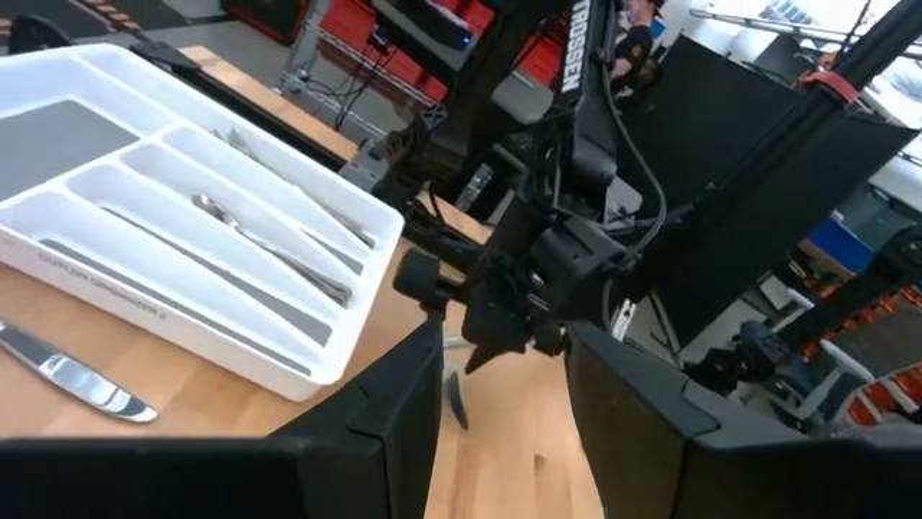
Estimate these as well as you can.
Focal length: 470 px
Query: If this photo were flipped vertically, which side of the spoon seen at (x=332, y=287) would the knife seen at (x=65, y=372) appear on, right or left?
(a) left
(b) right
Result: a
Query: To carry the spoon seen at (x=332, y=287) over to the knife seen at (x=65, y=372), should the arm head toward the right side of the frame?
(a) yes
(b) no
Result: b
Query: In image coordinates where y increases downward, which object has the bigger y value: the spoon seen at (x=332, y=287) or the knife seen at (x=65, y=372)?
(a) the knife
(b) the spoon
Result: a
